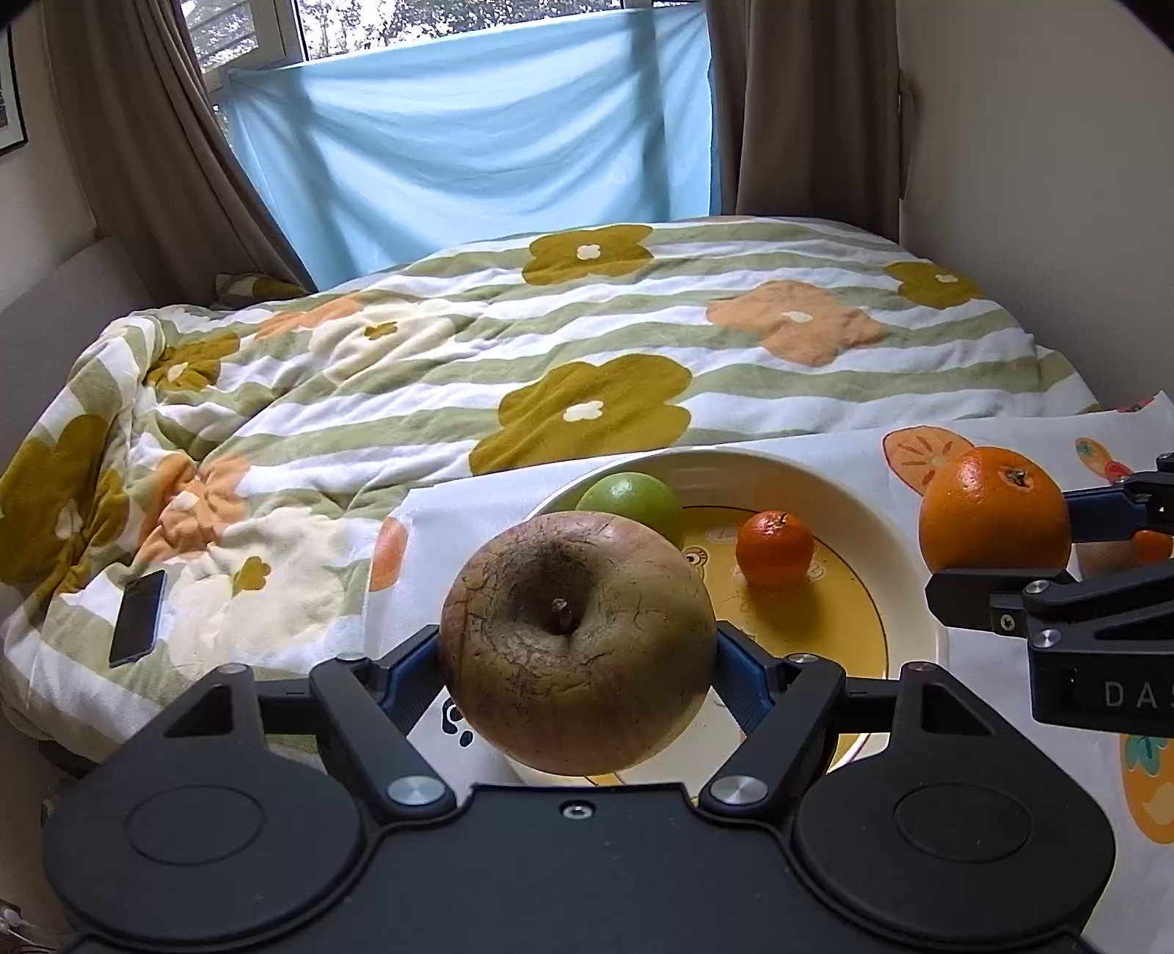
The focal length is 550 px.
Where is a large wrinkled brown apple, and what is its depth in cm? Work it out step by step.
Position in the image: (577, 627)
Opposite edges: (440, 643), (715, 643)
Span in the image = 715 − 440 = 275 px
Actual span ≈ 6.3 cm
Depth = focal length × actual span / span in the image = 550 × 6.3 / 275 = 12.6 cm
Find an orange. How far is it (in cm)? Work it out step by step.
Position in the image: (776, 548)
Opposite edges: (774, 511), (774, 588)
Span in the image = 588 − 511 = 77 px
Actual span ≈ 3.4 cm
Depth = focal length × actual span / span in the image = 550 × 3.4 / 77 = 24.3 cm
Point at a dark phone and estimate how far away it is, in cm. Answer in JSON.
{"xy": [136, 624], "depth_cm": 49.3}
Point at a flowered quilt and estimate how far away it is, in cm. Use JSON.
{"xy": [246, 452], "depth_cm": 72.7}
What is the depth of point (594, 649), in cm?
11.1
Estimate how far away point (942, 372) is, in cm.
65.5
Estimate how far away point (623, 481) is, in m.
0.239
